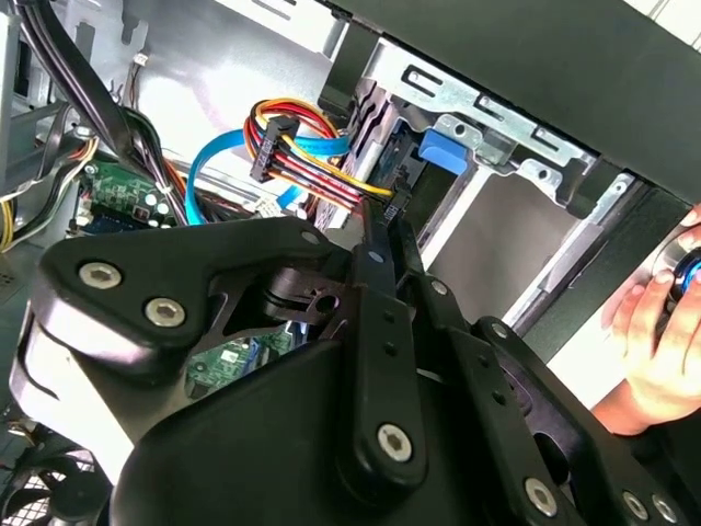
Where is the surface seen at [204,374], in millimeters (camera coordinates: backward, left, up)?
(-392, 131, -103)

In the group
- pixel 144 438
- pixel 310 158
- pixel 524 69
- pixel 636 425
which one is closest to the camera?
pixel 144 438

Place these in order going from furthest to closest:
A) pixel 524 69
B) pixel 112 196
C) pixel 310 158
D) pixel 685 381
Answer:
pixel 685 381, pixel 112 196, pixel 310 158, pixel 524 69

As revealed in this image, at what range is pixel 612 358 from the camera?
41.7 cm

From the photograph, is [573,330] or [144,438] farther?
[573,330]

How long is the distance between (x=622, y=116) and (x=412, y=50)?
68 mm

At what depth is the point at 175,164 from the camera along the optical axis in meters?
0.303

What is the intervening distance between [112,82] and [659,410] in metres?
0.528

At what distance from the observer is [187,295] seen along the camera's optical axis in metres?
0.076

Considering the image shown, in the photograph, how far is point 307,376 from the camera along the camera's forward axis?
79mm

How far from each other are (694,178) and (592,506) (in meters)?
0.116

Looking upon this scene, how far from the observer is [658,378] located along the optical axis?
37.1cm

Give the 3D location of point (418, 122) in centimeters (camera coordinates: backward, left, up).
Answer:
(-14.9, -2.4, 4.8)

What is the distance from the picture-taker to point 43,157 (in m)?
0.224

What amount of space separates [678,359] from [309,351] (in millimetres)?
384

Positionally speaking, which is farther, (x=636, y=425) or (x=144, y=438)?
(x=636, y=425)

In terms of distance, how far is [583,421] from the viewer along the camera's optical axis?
0.095 m

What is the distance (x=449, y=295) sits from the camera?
0.124 metres

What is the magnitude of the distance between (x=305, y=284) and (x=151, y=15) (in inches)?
9.63

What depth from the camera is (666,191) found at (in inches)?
5.65

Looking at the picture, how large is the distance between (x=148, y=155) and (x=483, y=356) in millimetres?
207

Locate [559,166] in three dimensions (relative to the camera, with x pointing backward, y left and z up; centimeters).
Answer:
(-15.2, -7.4, 3.3)

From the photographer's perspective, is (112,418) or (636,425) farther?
(636,425)
